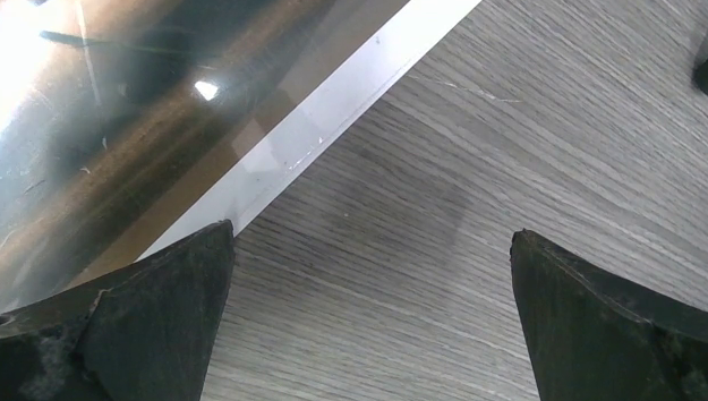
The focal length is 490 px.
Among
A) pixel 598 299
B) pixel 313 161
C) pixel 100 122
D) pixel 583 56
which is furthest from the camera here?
pixel 583 56

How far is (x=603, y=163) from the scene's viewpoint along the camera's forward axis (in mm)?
194

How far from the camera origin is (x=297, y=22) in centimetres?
14.5

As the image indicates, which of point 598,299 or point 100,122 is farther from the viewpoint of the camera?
point 100,122

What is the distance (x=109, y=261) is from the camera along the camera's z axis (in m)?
0.142

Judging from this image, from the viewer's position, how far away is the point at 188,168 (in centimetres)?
14.4

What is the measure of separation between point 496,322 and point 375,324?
0.052 meters

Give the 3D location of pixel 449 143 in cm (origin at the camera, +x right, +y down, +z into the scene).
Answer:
(3.4, -2.0, 17.2)

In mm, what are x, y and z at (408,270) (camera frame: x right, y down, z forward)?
(20, 25, 177)

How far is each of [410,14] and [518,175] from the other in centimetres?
7.2

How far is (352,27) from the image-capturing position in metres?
0.151

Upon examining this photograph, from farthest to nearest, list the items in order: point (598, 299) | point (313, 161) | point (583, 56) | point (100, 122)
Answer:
point (583, 56) → point (313, 161) → point (100, 122) → point (598, 299)

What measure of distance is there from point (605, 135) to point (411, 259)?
0.312ft

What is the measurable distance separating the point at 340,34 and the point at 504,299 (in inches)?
4.65

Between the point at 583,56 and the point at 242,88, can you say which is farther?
the point at 583,56

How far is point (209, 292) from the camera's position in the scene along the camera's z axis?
5.36 inches

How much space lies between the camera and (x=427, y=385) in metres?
0.189

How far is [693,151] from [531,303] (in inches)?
5.51

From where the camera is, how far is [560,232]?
194 millimetres

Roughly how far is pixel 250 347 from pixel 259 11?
0.105 m

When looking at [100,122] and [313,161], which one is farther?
[313,161]

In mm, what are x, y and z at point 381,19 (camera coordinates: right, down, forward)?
(9, -57, 153)

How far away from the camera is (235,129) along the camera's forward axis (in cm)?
14.6
